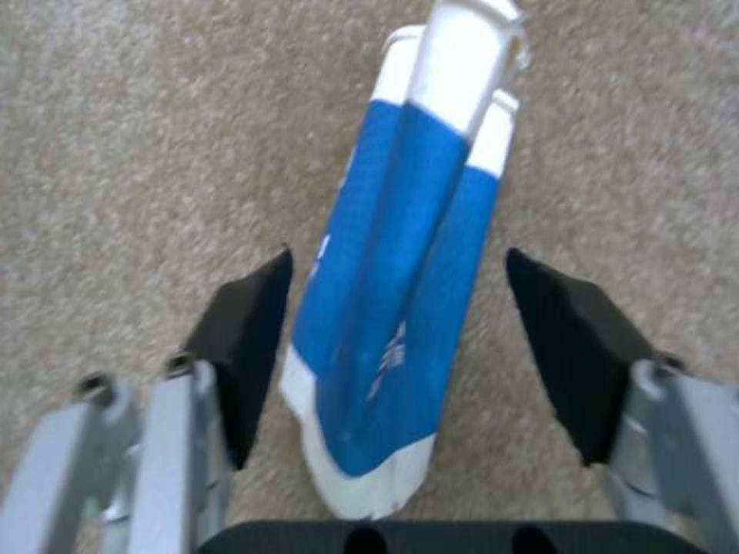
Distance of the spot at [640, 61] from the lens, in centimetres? approx. 16.0 centimetres
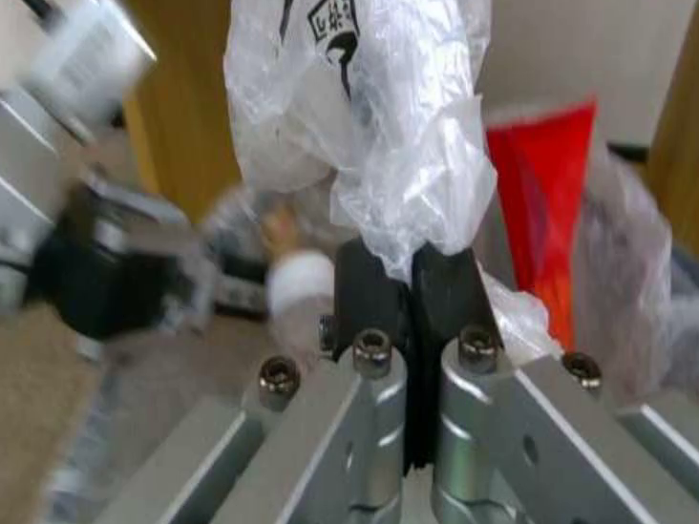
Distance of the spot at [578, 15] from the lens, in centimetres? approx. 71.9 centimetres
